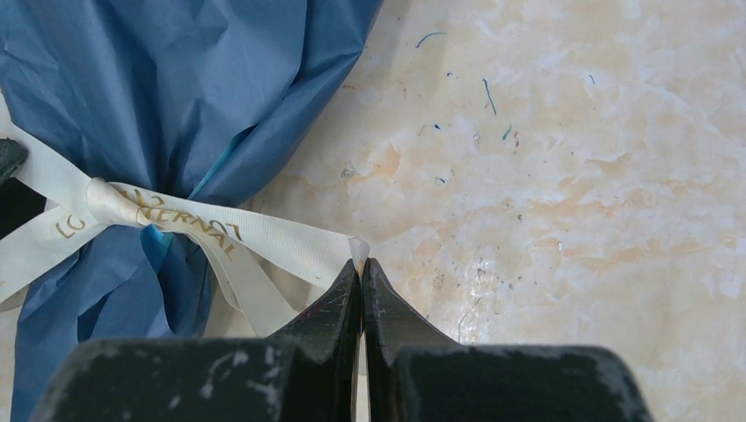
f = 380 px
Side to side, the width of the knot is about 0.028 m.
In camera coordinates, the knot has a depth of 0.175 m.
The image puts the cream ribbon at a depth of 0.166 m.
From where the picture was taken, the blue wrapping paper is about 0.190 m away.
